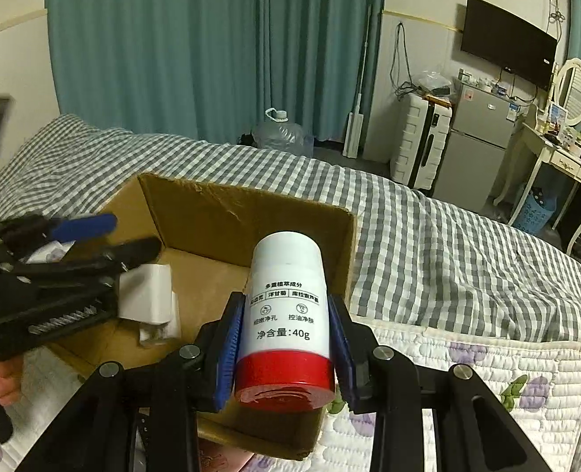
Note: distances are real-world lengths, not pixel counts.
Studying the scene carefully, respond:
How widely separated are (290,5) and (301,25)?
0.620 ft

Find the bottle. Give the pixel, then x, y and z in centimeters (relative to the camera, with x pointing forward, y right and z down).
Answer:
[286,313], at (9.3, -0.1, 2.7)

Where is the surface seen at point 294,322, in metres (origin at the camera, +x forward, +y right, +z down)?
(0.091, 0.001, 0.030)

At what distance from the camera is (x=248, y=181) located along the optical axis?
0.387 m

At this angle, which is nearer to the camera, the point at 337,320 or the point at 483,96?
the point at 337,320

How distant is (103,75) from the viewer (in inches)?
30.69

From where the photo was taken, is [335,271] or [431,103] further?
[431,103]

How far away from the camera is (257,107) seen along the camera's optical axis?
6.800 ft

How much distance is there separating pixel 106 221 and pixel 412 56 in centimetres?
197.5

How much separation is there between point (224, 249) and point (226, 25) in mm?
1741

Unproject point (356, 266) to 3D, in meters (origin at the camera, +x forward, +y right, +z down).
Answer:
(0.306, 0.076, 0.035)

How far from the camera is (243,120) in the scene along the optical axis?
1943 mm

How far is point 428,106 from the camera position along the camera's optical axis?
1.260 meters

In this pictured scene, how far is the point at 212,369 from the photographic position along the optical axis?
0.070 meters

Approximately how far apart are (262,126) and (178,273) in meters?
1.370

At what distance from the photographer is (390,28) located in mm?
1355

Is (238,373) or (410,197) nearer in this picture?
(238,373)

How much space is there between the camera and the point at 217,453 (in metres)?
0.158
